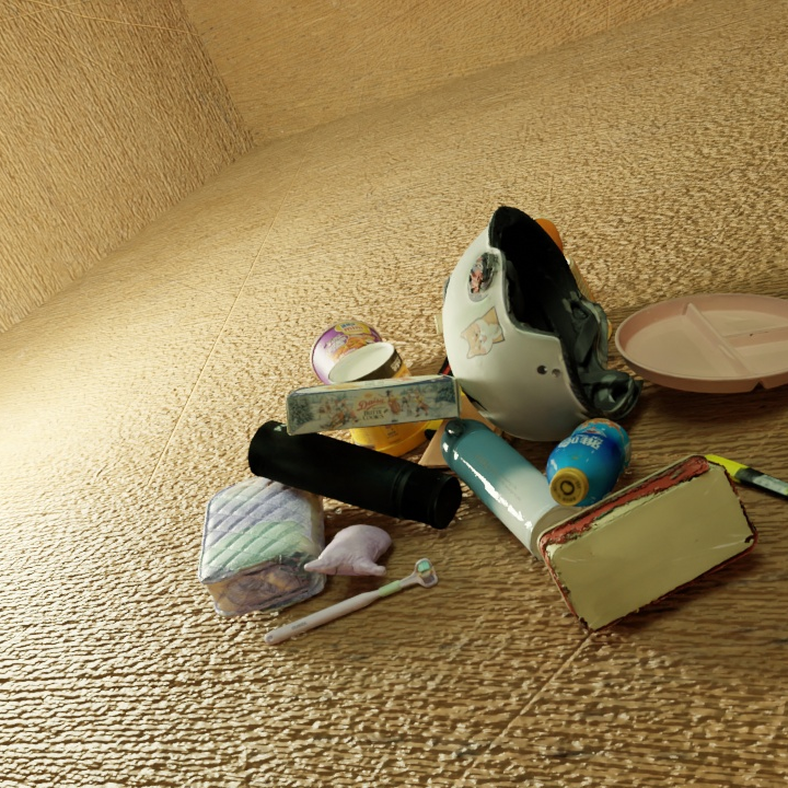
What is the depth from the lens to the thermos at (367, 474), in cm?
112.2
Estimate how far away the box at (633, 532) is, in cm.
83.8
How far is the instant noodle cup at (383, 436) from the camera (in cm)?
127.6
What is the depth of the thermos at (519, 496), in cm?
101.8
